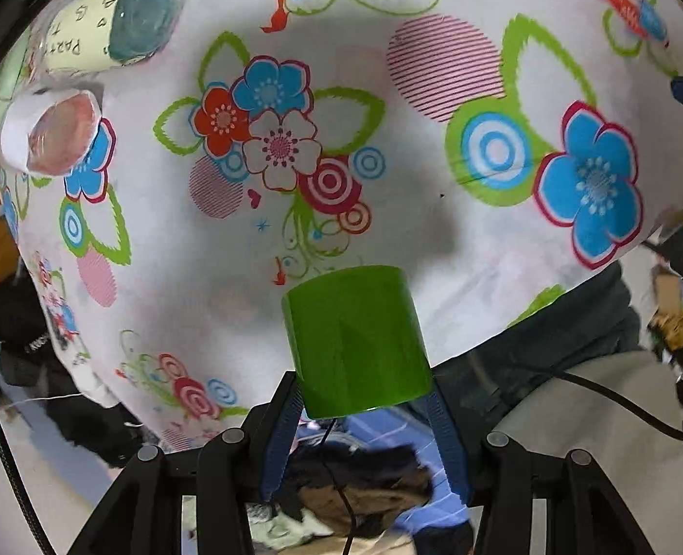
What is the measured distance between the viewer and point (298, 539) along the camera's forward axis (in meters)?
0.759

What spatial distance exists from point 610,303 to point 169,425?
55.0cm

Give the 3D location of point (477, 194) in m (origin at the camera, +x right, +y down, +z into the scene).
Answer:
(0.066, -0.042, 0.133)

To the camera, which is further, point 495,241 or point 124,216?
point 124,216

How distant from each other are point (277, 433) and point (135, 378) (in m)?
0.254

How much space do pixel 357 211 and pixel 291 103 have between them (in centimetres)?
6.6

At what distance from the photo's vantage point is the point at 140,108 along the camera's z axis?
13.5 cm

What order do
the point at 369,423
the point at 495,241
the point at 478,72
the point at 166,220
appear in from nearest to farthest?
1. the point at 478,72
2. the point at 495,241
3. the point at 166,220
4. the point at 369,423

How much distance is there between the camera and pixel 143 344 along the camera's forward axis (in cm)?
21.4

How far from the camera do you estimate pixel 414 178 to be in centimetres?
13.5

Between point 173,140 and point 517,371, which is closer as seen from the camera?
point 173,140

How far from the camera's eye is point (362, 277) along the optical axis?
0.315 feet

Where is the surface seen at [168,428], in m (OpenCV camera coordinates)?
(-0.200, 0.165, 0.265)

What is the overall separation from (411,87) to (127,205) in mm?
189

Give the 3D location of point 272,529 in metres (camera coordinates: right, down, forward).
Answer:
(-0.273, 0.904, 0.776)

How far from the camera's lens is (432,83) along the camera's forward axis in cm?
11.5

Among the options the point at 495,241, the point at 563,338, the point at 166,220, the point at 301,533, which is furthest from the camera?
the point at 301,533

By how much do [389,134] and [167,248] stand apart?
150 millimetres

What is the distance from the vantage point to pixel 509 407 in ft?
1.071

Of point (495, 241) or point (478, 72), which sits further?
point (495, 241)

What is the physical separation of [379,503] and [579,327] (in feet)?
2.324

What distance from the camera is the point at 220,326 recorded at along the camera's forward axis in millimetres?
190

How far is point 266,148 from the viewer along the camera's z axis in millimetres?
140
